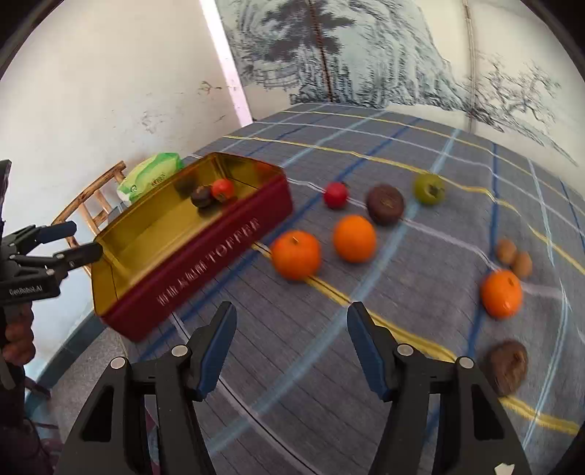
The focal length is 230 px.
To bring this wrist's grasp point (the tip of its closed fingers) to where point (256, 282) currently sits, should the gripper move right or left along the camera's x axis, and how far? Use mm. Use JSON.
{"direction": "left", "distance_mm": 31}

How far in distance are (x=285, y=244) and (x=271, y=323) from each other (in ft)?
0.201

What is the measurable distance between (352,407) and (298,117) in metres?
0.627

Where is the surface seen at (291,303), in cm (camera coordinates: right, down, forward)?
(0.1, 4.3, 17.4)

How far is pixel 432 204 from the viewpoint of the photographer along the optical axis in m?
0.215

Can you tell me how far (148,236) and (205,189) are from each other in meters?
0.113

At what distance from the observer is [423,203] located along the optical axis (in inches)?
8.47

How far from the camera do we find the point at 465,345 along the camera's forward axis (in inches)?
4.43

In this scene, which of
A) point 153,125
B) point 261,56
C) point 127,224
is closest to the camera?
point 127,224

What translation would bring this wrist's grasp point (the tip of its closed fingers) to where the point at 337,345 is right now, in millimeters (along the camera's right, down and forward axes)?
(31, 30, 14)

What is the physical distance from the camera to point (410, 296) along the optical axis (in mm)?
154

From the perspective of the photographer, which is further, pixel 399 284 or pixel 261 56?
pixel 261 56

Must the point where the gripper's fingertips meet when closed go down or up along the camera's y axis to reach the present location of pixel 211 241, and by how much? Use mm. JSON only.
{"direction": "up", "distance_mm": 43}

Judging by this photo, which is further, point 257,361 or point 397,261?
point 397,261

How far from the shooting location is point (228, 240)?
0.200 meters

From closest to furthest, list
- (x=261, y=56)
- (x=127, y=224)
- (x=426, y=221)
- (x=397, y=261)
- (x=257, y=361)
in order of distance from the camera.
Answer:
(x=257, y=361)
(x=397, y=261)
(x=426, y=221)
(x=127, y=224)
(x=261, y=56)

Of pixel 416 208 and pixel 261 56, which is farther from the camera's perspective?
pixel 261 56

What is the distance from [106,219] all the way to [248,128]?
0.650 metres

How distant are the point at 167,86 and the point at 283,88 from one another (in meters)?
0.537

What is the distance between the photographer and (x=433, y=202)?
0.206 m

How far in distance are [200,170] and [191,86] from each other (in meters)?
0.863

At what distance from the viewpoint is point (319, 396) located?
0.121 metres

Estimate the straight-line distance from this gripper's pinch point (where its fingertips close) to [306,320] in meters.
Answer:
0.038

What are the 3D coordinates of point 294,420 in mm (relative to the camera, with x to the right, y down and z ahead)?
(2, 108, 112)

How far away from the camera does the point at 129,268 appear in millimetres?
248

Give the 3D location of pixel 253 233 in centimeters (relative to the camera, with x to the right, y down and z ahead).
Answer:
(-3.6, -1.5, 22.0)

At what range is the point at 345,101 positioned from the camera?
2.144 ft
